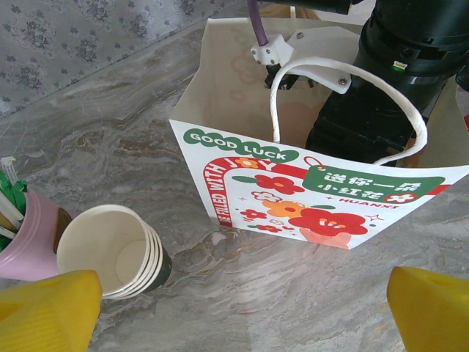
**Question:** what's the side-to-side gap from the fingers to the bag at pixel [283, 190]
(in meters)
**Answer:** right: 0.039 m

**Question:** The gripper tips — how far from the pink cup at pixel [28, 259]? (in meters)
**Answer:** 0.324 m

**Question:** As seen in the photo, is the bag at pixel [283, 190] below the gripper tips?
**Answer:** no

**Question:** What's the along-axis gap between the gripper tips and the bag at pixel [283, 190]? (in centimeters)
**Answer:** 16.6 cm

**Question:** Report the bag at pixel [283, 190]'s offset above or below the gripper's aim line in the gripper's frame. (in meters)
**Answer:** down: 0.054 m

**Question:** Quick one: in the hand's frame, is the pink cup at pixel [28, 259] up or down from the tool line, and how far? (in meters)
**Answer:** down: 0.145 m

